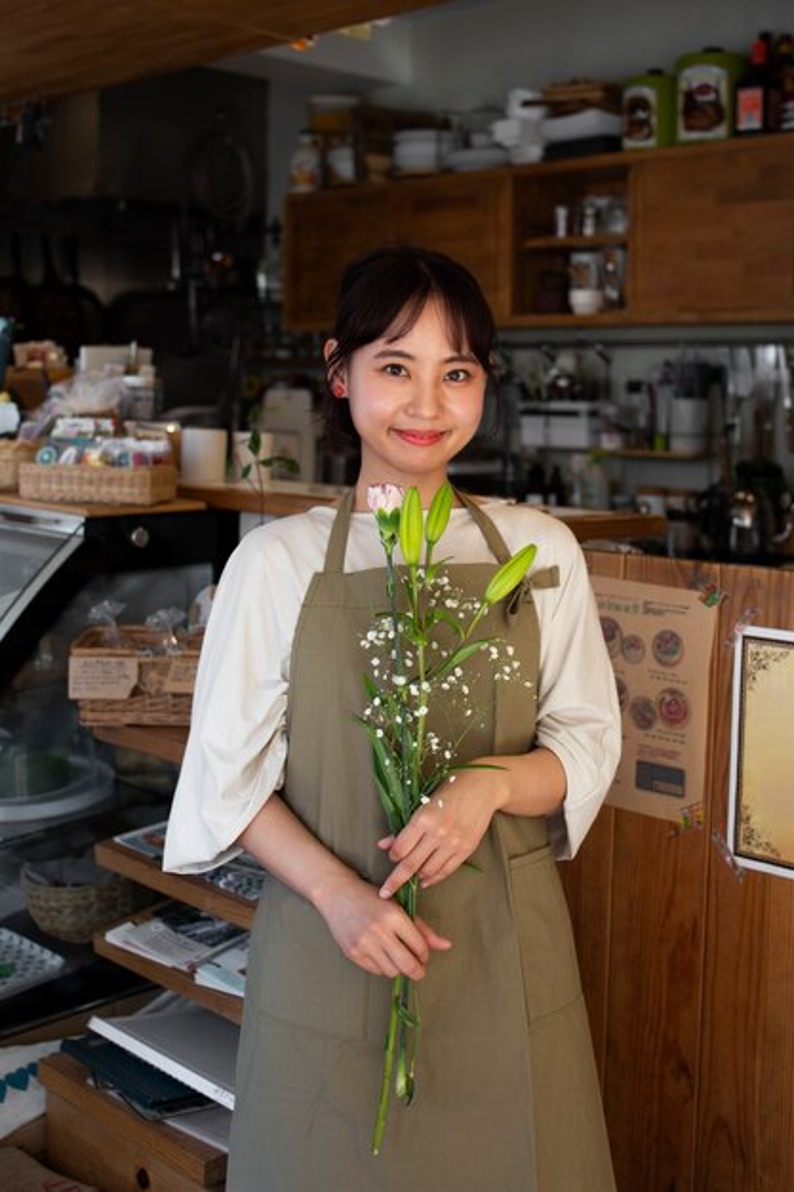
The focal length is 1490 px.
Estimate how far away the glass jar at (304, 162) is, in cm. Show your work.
Edge pixels: (305, 131), (305, 193)
True size ≈ 26.0 cm
Size in the image = 193 - 131 = 62 px
Depth = focal length · true size / size in the image = 1490 · 26.0 / 62 = 624.8 cm
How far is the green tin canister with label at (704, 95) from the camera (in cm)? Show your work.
Edge pixels: (708, 48), (708, 140)
True size ≈ 31.0 cm
Size in the image = 140 - 48 = 92 px
Depth = focal length · true size / size in the image = 1490 · 31.0 / 92 = 502.1 cm
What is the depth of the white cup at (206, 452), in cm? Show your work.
Edge pixels: (203, 427), (203, 486)
True size ≈ 11.8 cm
Size in the image = 486 - 427 = 59 px
Depth = focal length · true size / size in the image = 1490 · 11.8 / 59 = 298.0 cm
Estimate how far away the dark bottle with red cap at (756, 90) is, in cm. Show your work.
Edge pixels: (758, 35), (757, 134)
True size ≈ 32.5 cm
Size in the image = √((758 - 757)² + (134 - 35)²) = 99 px
Depth = focal length · true size / size in the image = 1490 · 32.5 / 99 = 489.1 cm
